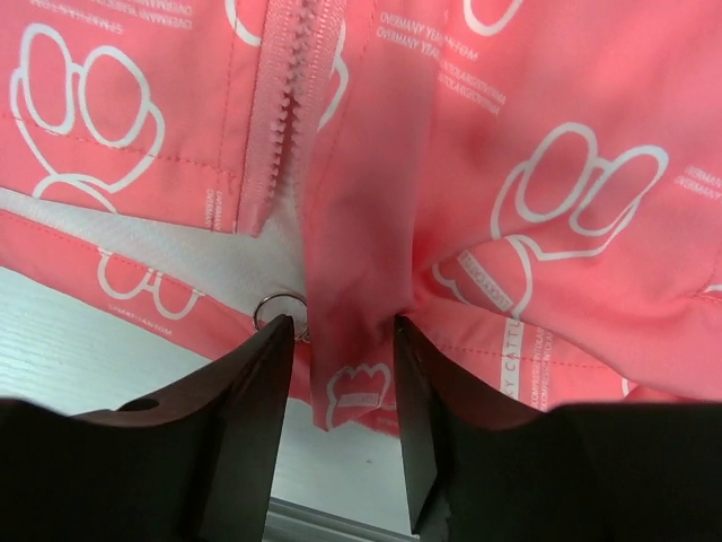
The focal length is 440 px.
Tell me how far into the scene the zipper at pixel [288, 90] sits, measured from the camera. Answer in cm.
11 cm

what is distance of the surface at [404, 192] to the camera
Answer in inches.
5 in

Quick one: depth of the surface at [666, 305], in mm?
133 mm

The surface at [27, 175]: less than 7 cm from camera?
No

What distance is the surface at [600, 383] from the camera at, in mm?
153 mm

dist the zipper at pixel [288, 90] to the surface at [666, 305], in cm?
13 cm

